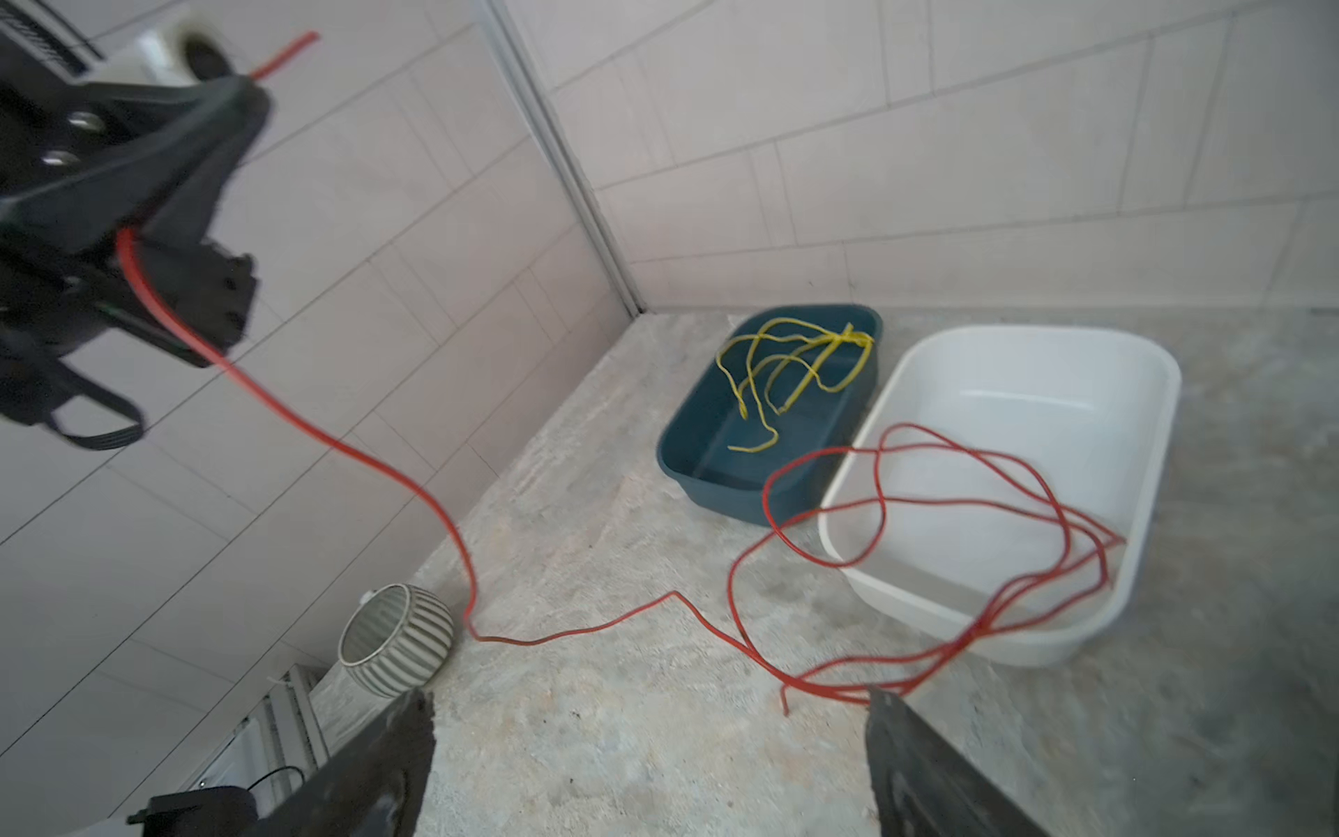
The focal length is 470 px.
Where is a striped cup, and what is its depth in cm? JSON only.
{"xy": [396, 638], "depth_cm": 45.2}
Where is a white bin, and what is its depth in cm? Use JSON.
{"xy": [1013, 333], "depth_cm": 37.6}
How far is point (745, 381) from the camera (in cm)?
53.0
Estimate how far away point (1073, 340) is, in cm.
35.3
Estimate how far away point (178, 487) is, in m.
0.511
